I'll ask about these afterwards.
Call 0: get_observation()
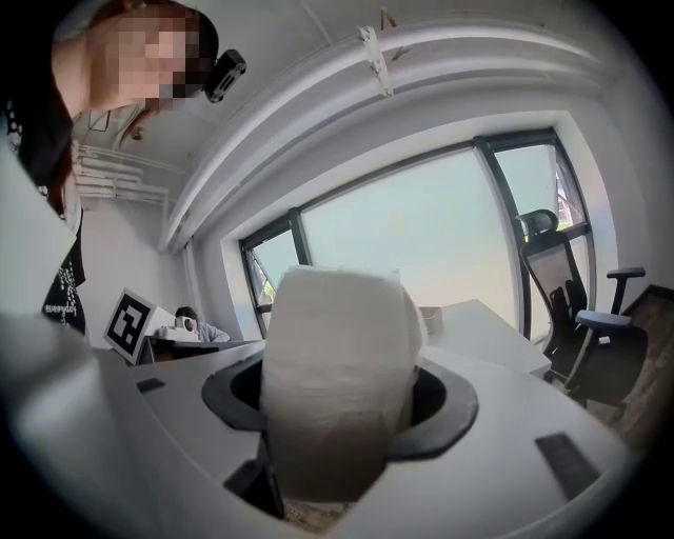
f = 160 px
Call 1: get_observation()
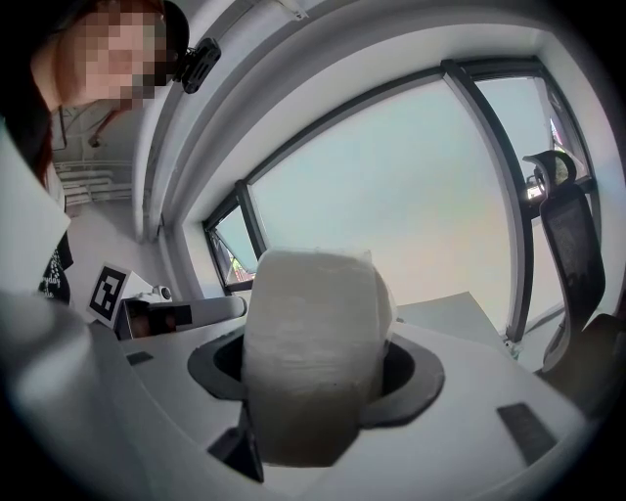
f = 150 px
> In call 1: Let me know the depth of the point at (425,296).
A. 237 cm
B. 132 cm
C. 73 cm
C. 73 cm
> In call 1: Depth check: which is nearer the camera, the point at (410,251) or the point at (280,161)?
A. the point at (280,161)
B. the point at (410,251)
B. the point at (410,251)
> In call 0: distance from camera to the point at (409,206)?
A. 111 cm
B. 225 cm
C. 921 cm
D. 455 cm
A. 111 cm
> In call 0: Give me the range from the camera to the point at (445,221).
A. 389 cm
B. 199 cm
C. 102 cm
C. 102 cm
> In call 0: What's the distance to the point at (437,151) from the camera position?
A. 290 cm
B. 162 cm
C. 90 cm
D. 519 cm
C. 90 cm
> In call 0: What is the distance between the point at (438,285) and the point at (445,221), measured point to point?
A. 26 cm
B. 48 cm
B. 48 cm
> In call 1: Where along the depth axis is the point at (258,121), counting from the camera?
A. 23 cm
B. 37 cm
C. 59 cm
C. 59 cm
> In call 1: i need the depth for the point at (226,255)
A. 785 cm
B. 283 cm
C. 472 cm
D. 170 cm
D. 170 cm
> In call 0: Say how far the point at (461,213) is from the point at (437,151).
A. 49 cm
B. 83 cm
A. 49 cm
